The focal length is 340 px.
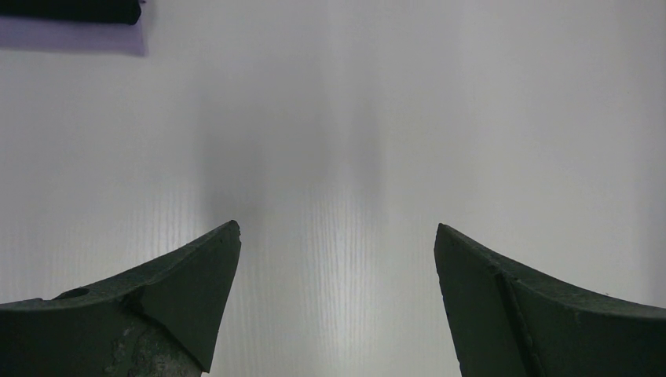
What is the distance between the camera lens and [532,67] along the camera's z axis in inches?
14.76

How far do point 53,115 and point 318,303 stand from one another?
244mm

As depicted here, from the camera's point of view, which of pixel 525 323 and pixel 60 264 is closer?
pixel 525 323

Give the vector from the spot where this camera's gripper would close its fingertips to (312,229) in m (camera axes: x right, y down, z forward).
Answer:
(-0.022, 0.015, 0.142)

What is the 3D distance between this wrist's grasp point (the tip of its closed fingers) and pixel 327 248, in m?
0.150

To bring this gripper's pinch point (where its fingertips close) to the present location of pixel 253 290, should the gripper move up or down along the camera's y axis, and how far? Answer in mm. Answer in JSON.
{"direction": "down", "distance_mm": 63}

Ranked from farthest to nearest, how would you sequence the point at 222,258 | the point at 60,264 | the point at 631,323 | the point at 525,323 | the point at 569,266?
the point at 569,266 → the point at 60,264 → the point at 222,258 → the point at 525,323 → the point at 631,323

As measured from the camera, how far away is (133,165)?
0.252 meters

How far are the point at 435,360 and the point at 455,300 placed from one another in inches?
9.53

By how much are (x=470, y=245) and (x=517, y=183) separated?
0.289 metres

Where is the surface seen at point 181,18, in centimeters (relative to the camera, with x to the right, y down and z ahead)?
(-12.4, -13.7, 26.5)

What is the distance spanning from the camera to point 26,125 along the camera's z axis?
0.763 ft

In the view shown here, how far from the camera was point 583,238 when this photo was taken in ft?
1.280

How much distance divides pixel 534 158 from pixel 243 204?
0.311 metres

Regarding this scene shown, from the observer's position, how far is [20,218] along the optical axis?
23.0 centimetres

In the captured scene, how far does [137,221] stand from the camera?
0.251 meters

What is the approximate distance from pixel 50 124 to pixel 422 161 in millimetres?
299

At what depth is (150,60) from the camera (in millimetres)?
258

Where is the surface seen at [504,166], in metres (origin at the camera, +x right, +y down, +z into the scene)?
(0.175, -0.026, 0.357)

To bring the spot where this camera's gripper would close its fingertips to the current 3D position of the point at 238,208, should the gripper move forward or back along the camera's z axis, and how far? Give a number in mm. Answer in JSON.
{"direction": "forward", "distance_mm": 125}

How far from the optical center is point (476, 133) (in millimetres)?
348

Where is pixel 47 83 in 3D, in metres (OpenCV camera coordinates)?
(-0.206, -0.076, 0.237)

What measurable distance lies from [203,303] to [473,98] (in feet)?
1.081

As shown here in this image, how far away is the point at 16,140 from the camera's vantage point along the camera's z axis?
0.756 feet

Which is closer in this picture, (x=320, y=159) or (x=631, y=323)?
(x=631, y=323)

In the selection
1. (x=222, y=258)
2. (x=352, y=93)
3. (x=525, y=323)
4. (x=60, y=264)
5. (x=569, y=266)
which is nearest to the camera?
(x=525, y=323)
